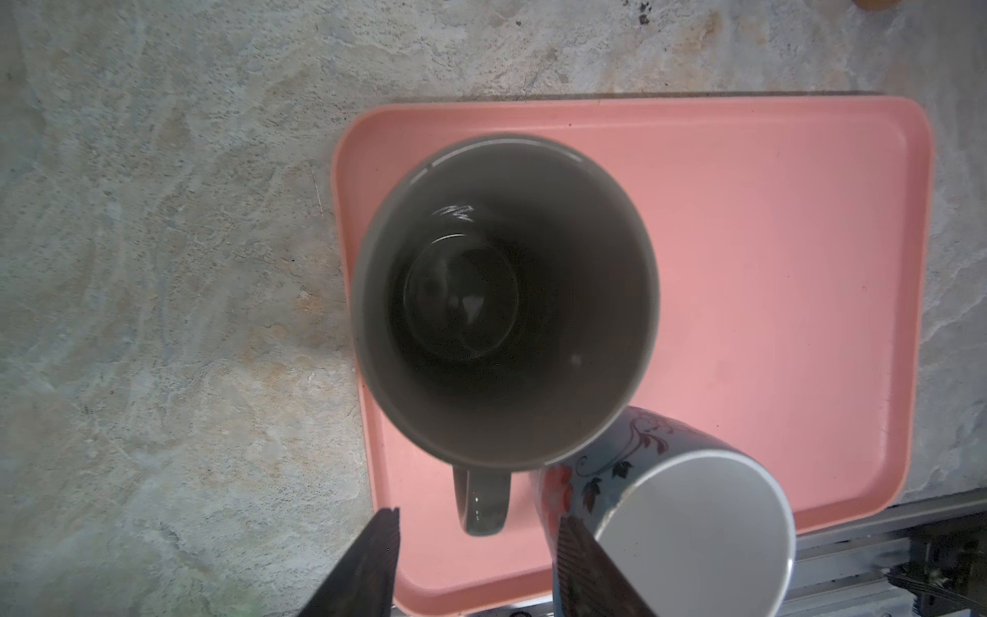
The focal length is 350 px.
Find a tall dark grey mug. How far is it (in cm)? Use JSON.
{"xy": [505, 277], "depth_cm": 18.8}
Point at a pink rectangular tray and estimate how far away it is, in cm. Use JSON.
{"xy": [779, 191], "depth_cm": 22.3}
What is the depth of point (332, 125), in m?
0.18
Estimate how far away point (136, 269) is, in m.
0.17
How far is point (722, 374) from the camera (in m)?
0.23
